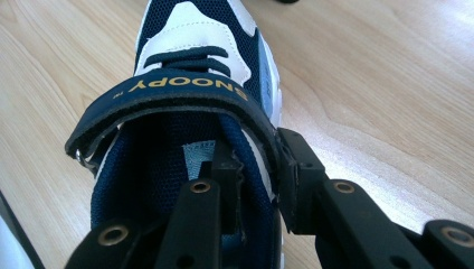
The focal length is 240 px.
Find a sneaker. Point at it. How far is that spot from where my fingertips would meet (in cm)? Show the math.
Where the fingertips would meet: pixel (255, 152), depth ≈ 11.2 cm
Sneaker: pixel (199, 96), depth ≈ 7.8 cm
Ahead = object depth - fingertip depth = 7.8 - 11.2 = -3.4 cm
Right of the fingertips ≈ -2.1 cm
Down from the fingertips ≈ -2.0 cm
Distance = sqrt(ahead^2 + right^2 + down^2) = sqrt((-3.4)^2 + (-2.1)^2 + (-2.0)^2) = 4.5 cm
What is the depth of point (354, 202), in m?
0.065
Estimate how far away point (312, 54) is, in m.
0.199
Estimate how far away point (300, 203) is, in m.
0.078
